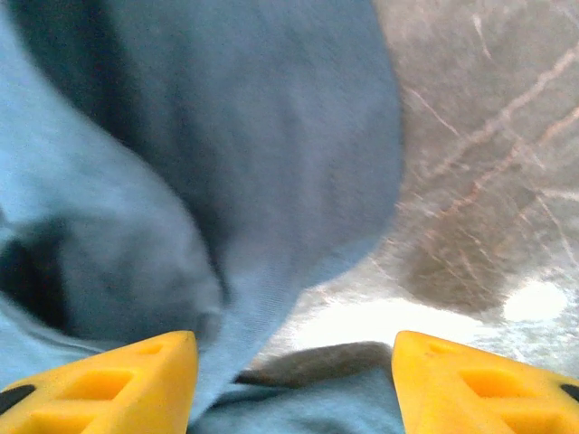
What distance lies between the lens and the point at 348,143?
9.5 centimetres

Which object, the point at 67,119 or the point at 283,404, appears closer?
the point at 67,119

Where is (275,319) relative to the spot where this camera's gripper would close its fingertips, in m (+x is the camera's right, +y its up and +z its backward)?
(-0.006, 0.001, -0.022)

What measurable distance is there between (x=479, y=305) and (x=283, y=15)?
9.3cm

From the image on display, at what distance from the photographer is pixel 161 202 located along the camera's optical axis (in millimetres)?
101

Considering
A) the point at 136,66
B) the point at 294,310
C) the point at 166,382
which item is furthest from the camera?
the point at 294,310

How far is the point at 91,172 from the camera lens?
9.6cm

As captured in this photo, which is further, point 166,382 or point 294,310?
point 294,310

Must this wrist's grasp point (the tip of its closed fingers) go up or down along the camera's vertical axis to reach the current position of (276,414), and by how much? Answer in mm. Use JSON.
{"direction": "down", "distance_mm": 38}

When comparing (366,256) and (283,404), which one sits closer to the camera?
(366,256)

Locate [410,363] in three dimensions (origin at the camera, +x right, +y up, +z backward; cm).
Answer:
(2.7, -3.5, -8.1)

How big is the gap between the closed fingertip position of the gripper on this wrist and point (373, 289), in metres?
0.030

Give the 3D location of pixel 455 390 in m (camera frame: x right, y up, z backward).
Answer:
(0.029, -0.031, -0.062)

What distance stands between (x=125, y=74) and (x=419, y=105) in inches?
3.13

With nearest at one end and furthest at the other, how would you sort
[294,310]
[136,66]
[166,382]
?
[166,382], [136,66], [294,310]

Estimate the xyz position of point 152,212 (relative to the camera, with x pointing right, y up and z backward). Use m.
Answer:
(-0.041, 0.000, -0.102)

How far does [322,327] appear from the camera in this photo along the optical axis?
4.66 inches

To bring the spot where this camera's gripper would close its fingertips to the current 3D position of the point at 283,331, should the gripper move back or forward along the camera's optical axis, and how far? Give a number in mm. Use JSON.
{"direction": "forward", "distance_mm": 31}

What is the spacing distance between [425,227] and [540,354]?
0.047 meters

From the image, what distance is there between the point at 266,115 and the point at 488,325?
0.280 ft

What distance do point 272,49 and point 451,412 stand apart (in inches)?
3.54

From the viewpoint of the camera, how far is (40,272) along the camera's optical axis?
115 millimetres

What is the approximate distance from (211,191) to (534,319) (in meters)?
0.096

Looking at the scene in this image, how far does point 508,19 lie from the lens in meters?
0.074

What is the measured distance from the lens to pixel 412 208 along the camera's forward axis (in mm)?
95

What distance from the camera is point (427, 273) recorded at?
99 mm

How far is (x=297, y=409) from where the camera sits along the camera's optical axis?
0.123m
